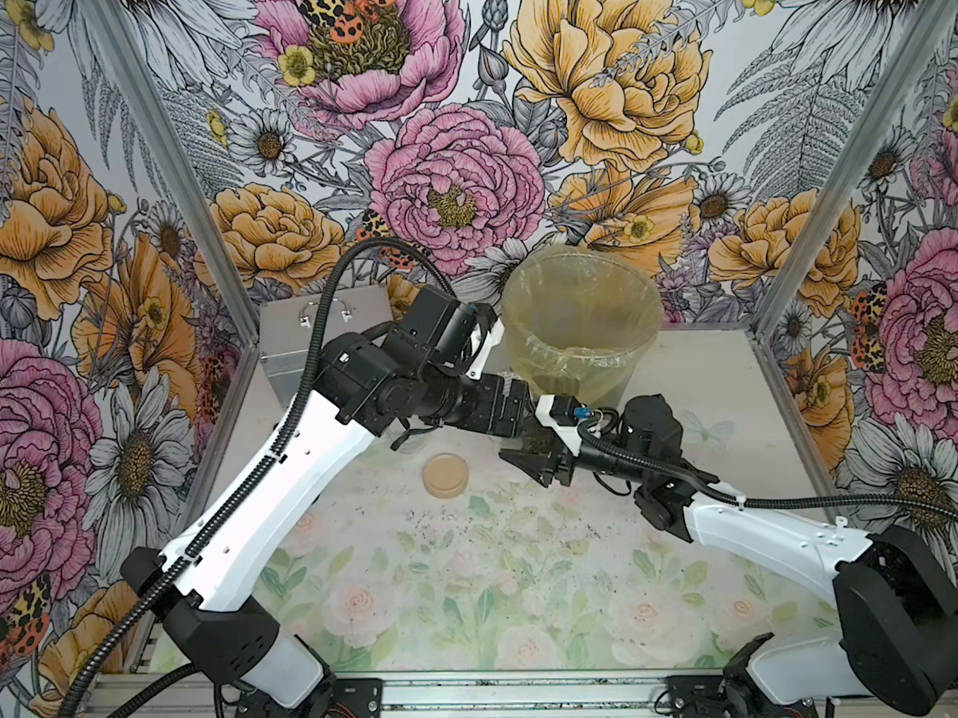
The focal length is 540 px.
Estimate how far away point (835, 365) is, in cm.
103.3
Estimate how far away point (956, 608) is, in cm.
45.2
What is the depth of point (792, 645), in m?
0.598
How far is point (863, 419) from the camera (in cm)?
95.8
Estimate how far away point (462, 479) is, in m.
0.974
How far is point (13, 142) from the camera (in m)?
0.639
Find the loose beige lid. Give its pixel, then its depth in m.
(445, 475), 0.996 m
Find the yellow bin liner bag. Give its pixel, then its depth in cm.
(579, 318), 102.3 cm
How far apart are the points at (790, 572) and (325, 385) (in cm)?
46.9
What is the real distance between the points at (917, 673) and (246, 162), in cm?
113.3
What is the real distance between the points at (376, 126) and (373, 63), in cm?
9.9
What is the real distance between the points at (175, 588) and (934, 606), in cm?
61.0
